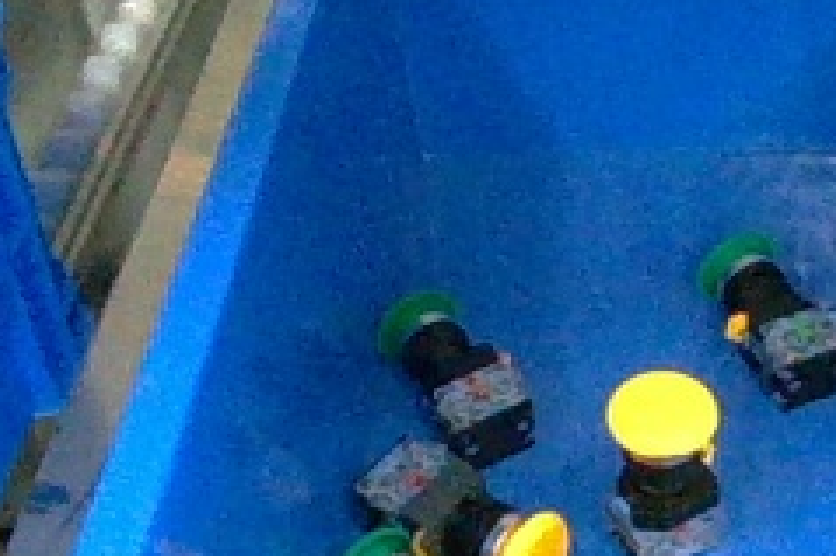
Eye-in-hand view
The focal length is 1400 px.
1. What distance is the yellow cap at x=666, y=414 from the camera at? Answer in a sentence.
The distance from the camera to the yellow cap at x=666, y=414 is 0.527 meters.
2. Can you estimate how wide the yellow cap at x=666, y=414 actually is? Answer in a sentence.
To fit around the yellow cap at x=666, y=414, the fingers should spread 0.042 meters.
